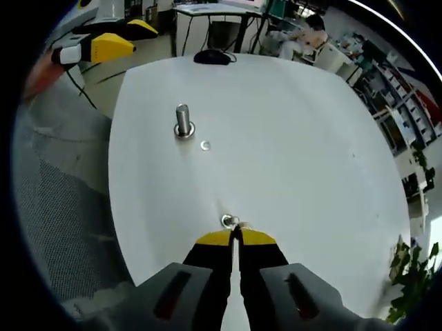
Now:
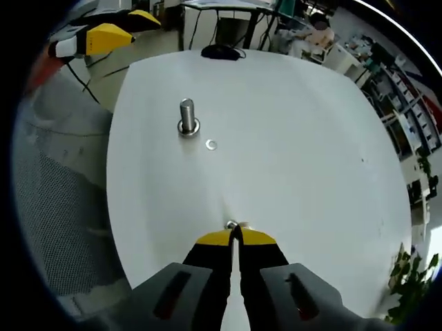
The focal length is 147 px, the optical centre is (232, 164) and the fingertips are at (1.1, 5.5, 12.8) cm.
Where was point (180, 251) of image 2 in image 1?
[181, 251]
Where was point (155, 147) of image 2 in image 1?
[153, 149]
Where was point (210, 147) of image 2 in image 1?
[204, 148]
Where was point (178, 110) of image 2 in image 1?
[174, 115]
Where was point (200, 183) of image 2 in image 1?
[197, 182]
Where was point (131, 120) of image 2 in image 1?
[130, 125]
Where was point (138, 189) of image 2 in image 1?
[139, 190]
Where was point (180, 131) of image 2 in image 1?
[176, 134]
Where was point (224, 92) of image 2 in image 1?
[217, 96]
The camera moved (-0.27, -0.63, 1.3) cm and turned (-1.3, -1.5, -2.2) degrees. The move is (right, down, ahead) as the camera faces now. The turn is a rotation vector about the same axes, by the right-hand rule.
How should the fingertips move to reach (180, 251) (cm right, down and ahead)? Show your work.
Match in image 1: (181, 251)
Lens distortion: too large to triangulate
Depth ≈ 15.9 cm
Right of the camera ≈ -6.9 cm
Down from the camera ≈ 11.5 cm
From the fingertips = (right, down, depth) − fingertips = (-6.9, 11.5, 15.9) − (1.1, 5.5, 12.8) = (-8.0, 6.0, 3.1) cm
Between the fingers? no
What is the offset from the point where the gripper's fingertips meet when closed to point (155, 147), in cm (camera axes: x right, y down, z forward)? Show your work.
Match in image 1: (153, 149)
Lens distortion: too large to triangulate
Depth ≈ 20.8 cm
Right of the camera ≈ -12.4 cm
Down from the camera ≈ -2.8 cm
From the fingertips = (right, down, depth) − fingertips = (-12.4, -2.8, 20.8) − (1.1, 5.5, 12.8) = (-13.5, -8.3, 8.0) cm
Between the fingers? no
